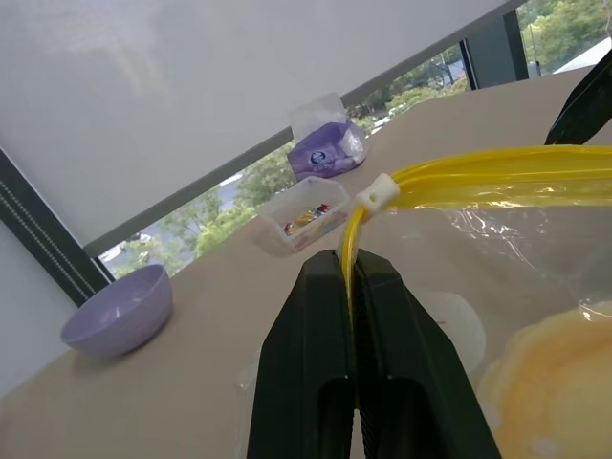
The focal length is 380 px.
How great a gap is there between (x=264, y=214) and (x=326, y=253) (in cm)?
44.6

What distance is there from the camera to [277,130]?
0.839 metres

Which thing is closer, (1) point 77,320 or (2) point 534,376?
(2) point 534,376

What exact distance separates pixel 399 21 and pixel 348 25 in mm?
168

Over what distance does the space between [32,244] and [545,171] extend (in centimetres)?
73.9

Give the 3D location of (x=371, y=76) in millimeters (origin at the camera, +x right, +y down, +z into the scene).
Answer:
(161, -384, 931)

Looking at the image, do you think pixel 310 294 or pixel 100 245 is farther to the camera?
pixel 100 245

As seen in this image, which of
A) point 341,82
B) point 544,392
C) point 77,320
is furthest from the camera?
point 341,82

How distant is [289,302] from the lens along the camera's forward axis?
7.6 centimetres

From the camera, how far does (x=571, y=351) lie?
18.3 cm

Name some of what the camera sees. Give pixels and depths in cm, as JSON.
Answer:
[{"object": "yellow strip", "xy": [498, 172], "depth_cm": 10.2}, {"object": "white slider", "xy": [378, 191], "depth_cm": 9.2}]

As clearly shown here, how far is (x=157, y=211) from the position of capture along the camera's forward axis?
761 millimetres

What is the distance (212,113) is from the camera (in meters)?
0.763

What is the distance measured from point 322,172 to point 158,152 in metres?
0.384

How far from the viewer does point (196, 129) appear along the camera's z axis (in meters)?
0.755

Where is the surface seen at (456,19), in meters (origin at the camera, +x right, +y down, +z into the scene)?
(0.426, -0.602, 1.063)

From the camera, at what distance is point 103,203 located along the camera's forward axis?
700 mm

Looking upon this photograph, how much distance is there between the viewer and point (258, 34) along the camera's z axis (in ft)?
2.563
